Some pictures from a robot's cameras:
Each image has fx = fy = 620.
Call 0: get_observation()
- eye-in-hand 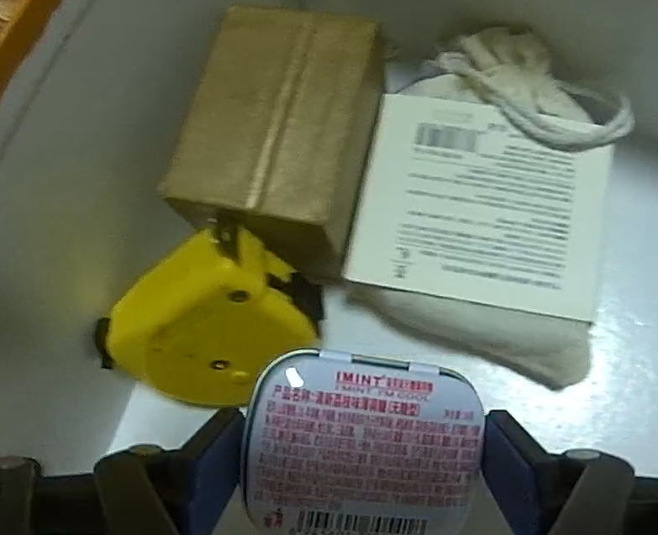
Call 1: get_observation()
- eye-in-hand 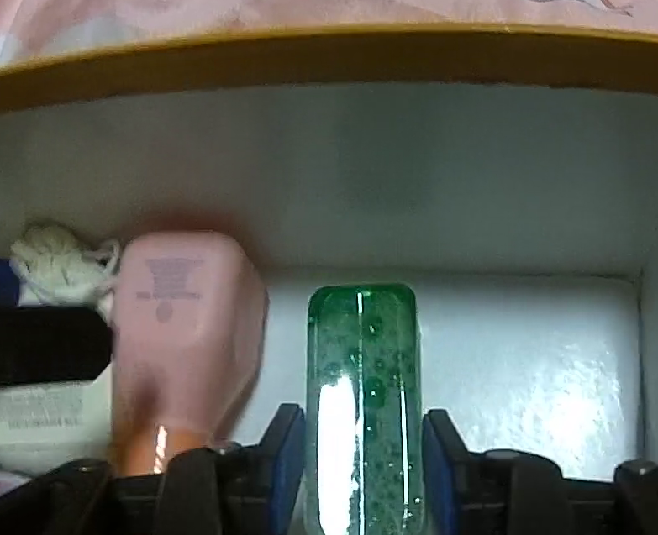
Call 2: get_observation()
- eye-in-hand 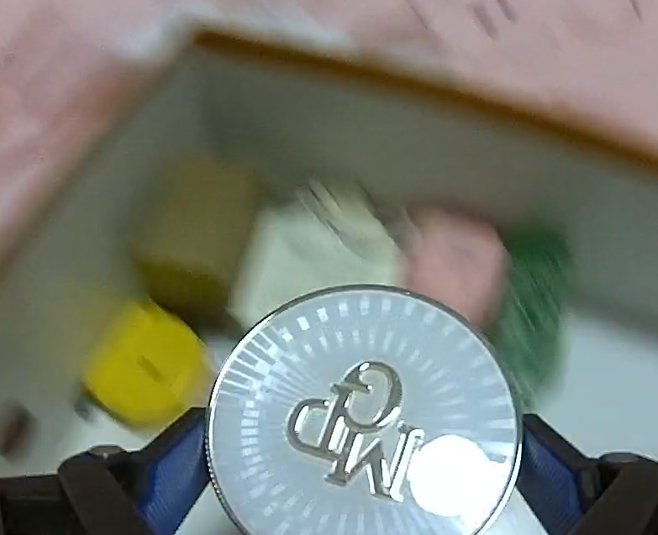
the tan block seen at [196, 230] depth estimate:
26.4 cm
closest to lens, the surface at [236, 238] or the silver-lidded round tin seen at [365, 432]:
the silver-lidded round tin seen at [365, 432]
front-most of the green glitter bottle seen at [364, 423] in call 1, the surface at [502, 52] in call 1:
the surface at [502, 52] in call 1
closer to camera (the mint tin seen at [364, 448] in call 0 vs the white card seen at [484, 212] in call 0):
the mint tin
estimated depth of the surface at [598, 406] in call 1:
18.6 cm
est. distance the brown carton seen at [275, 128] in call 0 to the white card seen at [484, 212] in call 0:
6.1 cm
